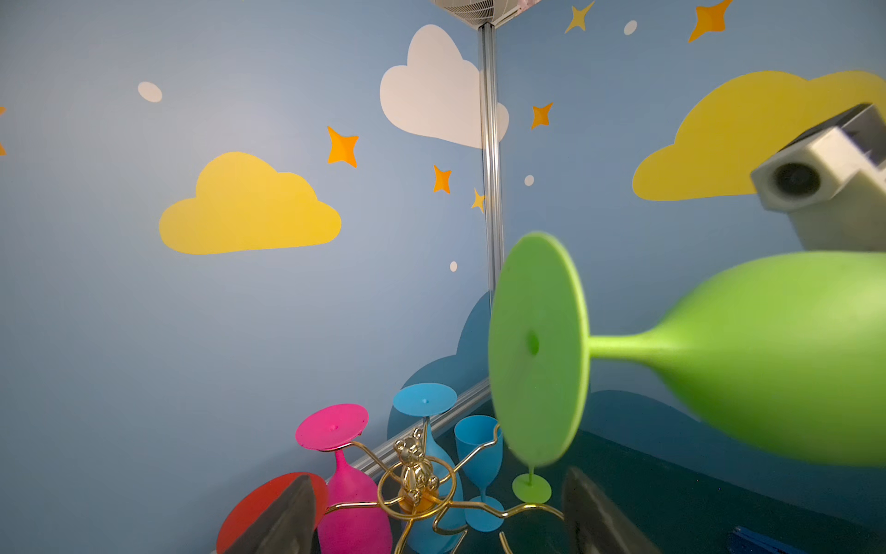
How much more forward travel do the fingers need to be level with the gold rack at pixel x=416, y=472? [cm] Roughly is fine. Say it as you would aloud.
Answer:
Eleven centimetres
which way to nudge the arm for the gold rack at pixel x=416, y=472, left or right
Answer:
Left
